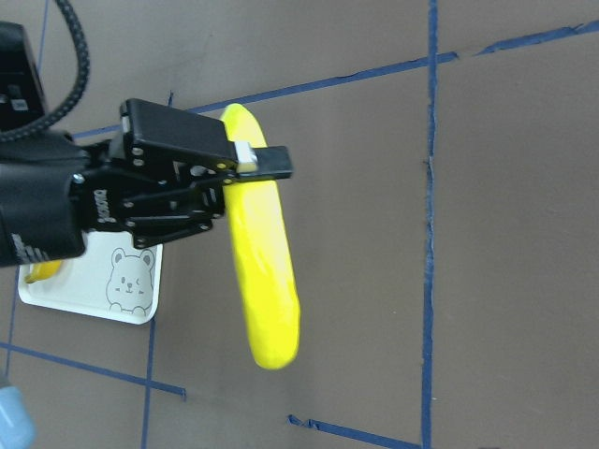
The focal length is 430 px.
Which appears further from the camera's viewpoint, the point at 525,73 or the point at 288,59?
the point at 288,59

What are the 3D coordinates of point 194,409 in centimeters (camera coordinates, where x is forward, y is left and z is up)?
(57.6, 14.2, -24.8)

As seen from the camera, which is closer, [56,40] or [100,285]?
[100,285]

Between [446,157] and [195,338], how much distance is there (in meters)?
0.398

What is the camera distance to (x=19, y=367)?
31.75 inches

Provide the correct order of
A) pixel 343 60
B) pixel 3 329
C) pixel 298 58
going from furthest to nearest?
1. pixel 3 329
2. pixel 298 58
3. pixel 343 60

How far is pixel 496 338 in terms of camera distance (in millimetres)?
399

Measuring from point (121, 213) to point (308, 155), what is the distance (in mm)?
291

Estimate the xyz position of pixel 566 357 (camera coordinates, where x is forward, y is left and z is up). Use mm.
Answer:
(369, -228, -115)

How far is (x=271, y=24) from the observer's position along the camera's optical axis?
57.8cm

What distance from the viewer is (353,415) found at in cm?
46.2

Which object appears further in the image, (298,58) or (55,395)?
(55,395)

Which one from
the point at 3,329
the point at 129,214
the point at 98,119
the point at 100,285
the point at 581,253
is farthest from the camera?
the point at 3,329

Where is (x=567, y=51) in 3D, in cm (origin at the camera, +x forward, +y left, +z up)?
(39.3, -24.3, 15.6)

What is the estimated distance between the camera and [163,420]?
603 mm

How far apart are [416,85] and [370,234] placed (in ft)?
0.549

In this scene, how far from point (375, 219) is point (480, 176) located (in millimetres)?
114

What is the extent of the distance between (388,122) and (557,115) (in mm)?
161

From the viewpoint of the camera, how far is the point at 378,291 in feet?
1.516

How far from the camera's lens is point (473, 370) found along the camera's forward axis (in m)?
0.406

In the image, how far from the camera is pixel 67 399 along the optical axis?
2.364ft

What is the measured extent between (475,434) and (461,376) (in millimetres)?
52

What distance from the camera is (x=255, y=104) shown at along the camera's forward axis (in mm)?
578
